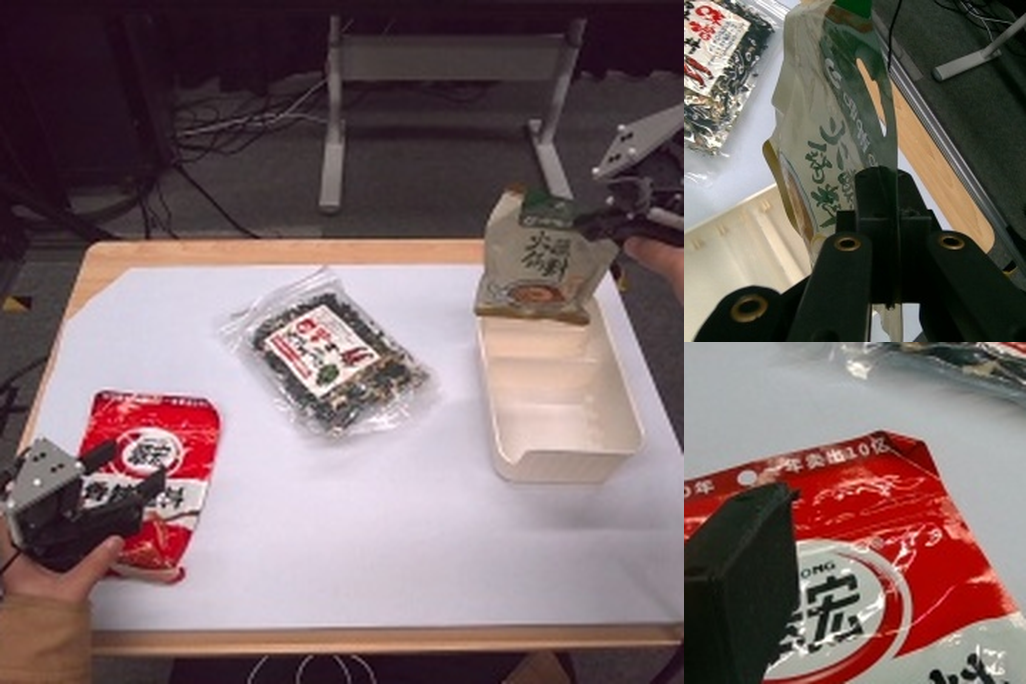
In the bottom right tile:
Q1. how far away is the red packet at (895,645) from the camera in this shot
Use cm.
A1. About 17.4 centimeters from the camera.

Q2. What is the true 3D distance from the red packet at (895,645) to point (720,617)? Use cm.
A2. approx 10.8 centimeters

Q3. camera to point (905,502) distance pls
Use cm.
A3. Estimated at 21.7 centimeters.

